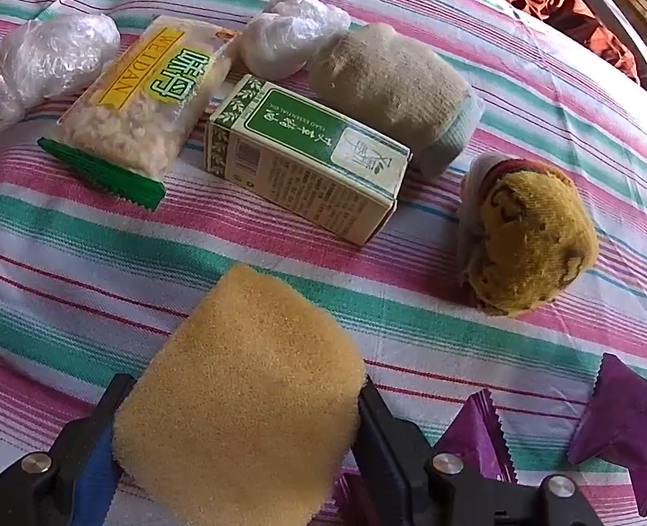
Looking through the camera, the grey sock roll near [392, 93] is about 15.8 cm away.
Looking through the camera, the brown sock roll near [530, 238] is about 13.0 cm away.
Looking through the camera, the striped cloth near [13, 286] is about 11.8 cm away.
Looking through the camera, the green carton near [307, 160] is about 13.5 cm away.
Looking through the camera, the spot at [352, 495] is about 11.3 cm away.
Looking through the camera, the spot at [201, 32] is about 16.6 cm away.
